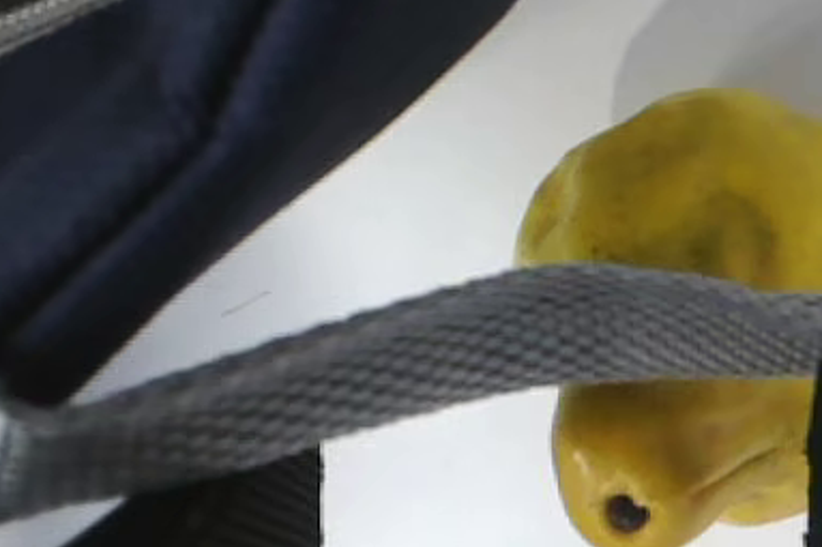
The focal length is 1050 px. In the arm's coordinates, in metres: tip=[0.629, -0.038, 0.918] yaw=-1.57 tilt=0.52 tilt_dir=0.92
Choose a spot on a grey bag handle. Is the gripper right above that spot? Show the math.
Grey bag handle: pixel (586, 335)
Spot straight below the gripper: (608, 403)
Error right in the picture ~ 0.008 m (measured parallel to the ground, though from here the point appears left of the landing spot)
Error up in the picture ~ 0.015 m
Picture right, in the arm's axes = (cos(yaw), sin(yaw)) = (cos(-1.57), sin(-1.57)) = (0.001, -1.000)
Picture up, in the arm's axes = (-sin(yaw), cos(yaw)) = (1.000, 0.001)
Move = error right * picture right + error up * picture up = 0.008 * (0.001, -1.000) + 0.015 * (1.000, 0.001) = (0.015, -0.008) m
New position = tip + move = (0.629, -0.038) + (0.015, -0.008) = (0.644, -0.046) m
Distance to move = sqrt(0.015**2 + (-0.008)**2) = 0.017 m
Lined up (within 0.02 m)? 0.017 < 0.02, so yes
